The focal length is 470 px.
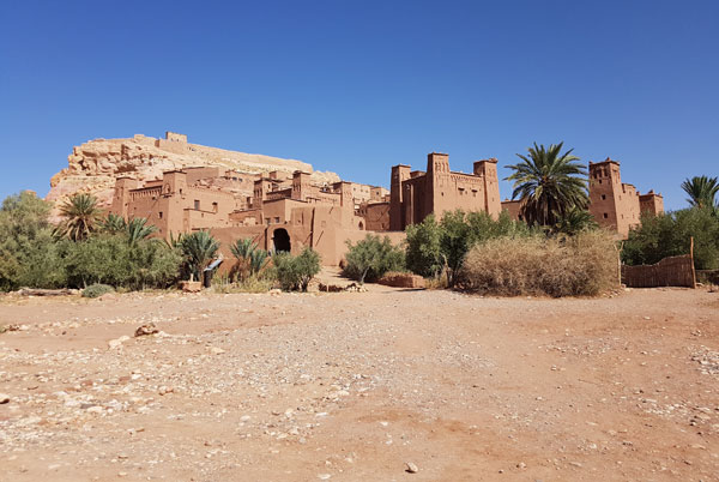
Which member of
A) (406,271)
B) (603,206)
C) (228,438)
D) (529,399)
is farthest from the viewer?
(603,206)

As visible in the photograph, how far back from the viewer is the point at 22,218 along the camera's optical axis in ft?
90.9

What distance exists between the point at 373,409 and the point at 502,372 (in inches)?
96.8

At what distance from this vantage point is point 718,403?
197 inches

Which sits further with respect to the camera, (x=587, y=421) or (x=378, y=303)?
(x=378, y=303)

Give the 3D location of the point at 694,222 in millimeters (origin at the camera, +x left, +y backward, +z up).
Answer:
(-17092, -23875, 948)

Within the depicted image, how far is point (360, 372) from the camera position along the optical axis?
22.5 ft

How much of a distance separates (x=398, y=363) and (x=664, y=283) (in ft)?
47.2

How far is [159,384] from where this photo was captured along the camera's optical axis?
6.41 m

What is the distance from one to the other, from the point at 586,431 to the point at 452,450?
140cm

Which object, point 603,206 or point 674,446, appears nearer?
point 674,446

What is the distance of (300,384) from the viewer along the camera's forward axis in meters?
6.36

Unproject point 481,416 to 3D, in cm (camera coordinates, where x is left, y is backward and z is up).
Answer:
(-128, -493, -185)

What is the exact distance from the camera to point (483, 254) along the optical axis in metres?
16.5

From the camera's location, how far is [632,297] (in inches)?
543

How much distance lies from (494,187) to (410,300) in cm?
2555

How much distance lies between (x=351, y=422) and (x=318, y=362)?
2681 millimetres

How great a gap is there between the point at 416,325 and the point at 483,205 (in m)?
28.5

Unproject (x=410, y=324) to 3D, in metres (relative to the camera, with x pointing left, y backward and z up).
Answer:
(-1.18, -10.80, -1.92)

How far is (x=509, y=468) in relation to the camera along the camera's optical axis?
370cm

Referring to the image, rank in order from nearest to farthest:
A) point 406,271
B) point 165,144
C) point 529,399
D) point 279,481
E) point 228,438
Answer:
point 279,481, point 228,438, point 529,399, point 406,271, point 165,144

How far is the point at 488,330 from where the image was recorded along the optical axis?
9.86m

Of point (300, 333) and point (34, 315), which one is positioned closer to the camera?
point (300, 333)
